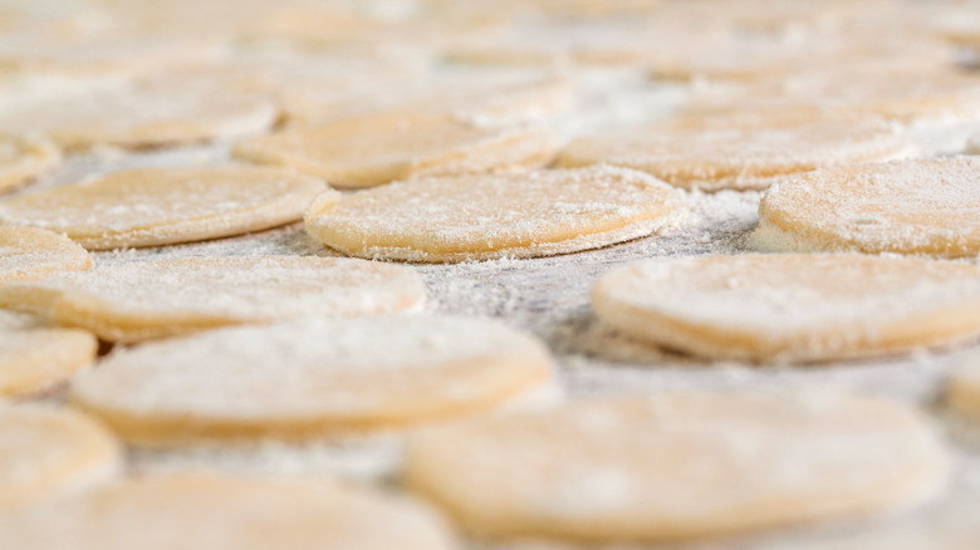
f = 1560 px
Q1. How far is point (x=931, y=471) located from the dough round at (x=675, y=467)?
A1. The distance is about 3.3 cm.

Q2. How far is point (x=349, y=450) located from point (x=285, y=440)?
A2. The distance is about 0.9 cm.

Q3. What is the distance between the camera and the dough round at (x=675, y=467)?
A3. Looks like 20.0 cm.

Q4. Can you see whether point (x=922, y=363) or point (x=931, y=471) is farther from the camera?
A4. Farther: point (x=922, y=363)

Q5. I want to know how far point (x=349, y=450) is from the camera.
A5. I'd estimate 21.9 cm.

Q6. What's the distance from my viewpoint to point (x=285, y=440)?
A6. About 21.9 cm from the camera.

